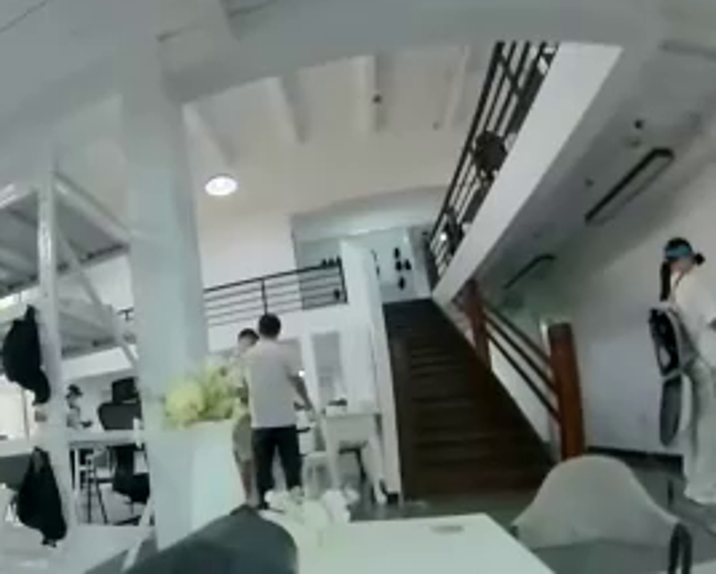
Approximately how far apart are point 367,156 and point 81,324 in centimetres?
694.3

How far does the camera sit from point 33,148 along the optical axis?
184.0cm

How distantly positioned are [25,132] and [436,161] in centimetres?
666.5

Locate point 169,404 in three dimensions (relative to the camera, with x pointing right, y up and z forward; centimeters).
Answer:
(-27.0, -16.3, 53.1)

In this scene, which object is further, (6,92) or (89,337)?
(6,92)

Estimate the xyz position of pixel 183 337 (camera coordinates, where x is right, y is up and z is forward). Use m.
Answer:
(-0.616, -0.160, 1.369)

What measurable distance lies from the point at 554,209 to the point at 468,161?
6.455 ft

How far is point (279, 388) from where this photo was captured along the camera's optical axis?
2.844m

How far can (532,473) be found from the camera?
3329 millimetres

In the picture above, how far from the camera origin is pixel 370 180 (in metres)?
7.498

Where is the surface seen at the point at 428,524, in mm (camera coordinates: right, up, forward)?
(164, -437, 717)

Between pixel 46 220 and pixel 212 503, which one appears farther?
pixel 46 220

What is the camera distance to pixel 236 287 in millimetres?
6901

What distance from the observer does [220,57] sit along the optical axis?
1827mm

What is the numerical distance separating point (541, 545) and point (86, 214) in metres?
1.930

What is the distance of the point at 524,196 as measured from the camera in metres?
3.733

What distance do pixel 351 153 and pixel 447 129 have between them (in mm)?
1750

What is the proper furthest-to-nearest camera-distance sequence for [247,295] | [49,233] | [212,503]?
[247,295] → [49,233] → [212,503]

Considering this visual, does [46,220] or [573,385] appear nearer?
[46,220]

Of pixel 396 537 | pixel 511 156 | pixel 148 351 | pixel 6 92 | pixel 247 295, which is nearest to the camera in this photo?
pixel 396 537

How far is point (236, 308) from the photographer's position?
22.197 feet

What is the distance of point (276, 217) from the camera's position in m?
7.351

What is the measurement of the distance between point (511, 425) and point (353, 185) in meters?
4.906
